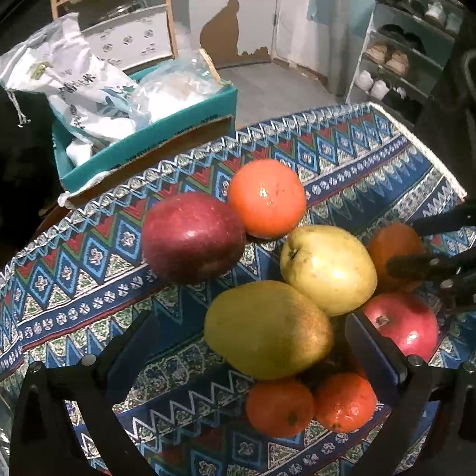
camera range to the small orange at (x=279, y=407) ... 11 cm
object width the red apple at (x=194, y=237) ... 7 cm
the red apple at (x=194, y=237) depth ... 13 cm
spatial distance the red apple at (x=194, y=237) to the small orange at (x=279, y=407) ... 12 cm
